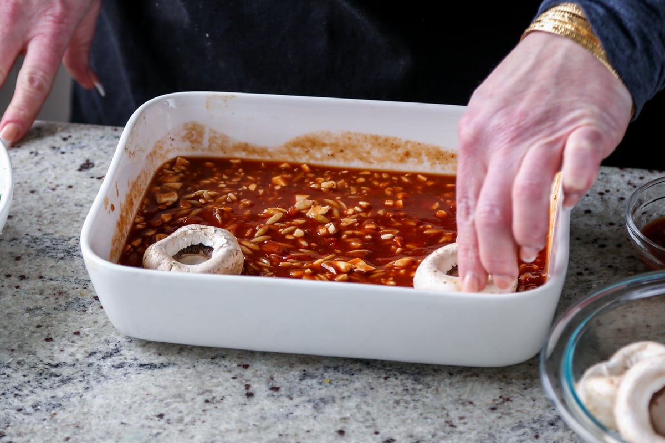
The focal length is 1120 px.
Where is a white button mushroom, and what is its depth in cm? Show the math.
Location: (446, 272)
Edge pixels: (418, 266), (516, 288)
Size in the image = sqrt((516 - 418)^2 + (288 - 266)^2) = 100 px
Real size ≈ 5.9 cm
Depth = focal length * real size / size in the image = 1120 * 5.9 / 100 = 66.1 cm
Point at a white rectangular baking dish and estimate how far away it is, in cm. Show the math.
Location: (297, 298)
Edge pixels: (101, 189), (553, 308)
Size in the image = sqrt((553 - 101)^2 + (308 - 189)^2) = 467 px
Real size ≈ 26.0 cm
Depth = focal length * real size / size in the image = 1120 * 26.0 / 467 = 62.4 cm
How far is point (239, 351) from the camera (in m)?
0.650
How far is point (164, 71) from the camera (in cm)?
92.7
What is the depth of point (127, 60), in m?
0.934
